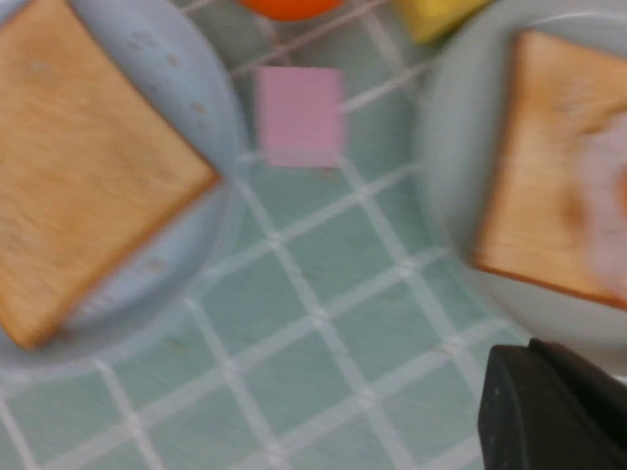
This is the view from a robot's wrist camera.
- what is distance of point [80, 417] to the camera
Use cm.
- roughly 25.5 cm
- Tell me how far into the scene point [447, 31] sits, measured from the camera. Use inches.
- roughly 11.2 in
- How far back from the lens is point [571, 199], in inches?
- roughly 9.8 in
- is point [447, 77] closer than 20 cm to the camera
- nope
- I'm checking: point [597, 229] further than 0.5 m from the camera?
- nope
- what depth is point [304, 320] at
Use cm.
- roughly 26.5 cm
